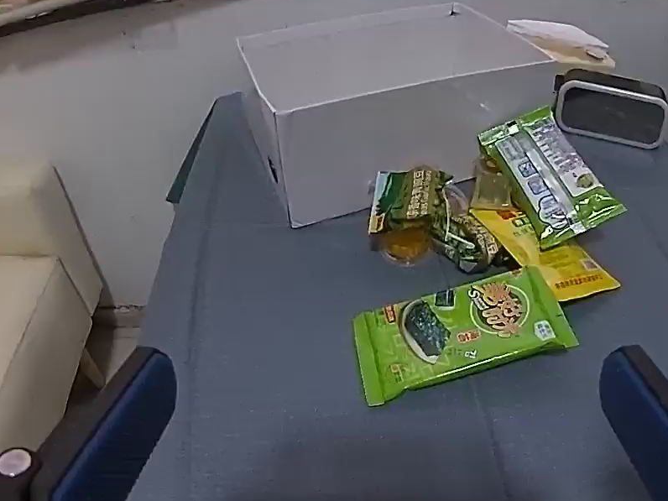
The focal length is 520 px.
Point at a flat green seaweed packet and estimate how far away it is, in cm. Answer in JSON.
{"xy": [461, 334], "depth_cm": 35.2}
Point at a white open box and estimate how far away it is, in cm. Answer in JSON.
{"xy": [335, 124], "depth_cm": 42.5}
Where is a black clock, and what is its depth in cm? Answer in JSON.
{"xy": [612, 107], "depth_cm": 56.5}
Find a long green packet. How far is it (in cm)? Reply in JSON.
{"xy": [549, 179], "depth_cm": 43.9}
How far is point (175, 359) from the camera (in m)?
0.35
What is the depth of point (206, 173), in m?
0.54
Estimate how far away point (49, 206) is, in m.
0.79
